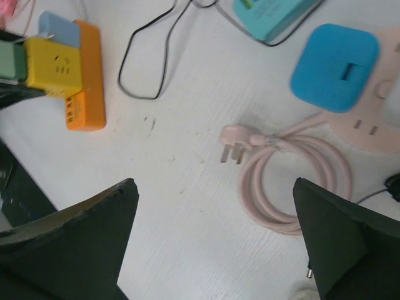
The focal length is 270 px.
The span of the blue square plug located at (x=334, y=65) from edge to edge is 5.6 cm.
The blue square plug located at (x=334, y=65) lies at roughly 21.7 cm from the camera.
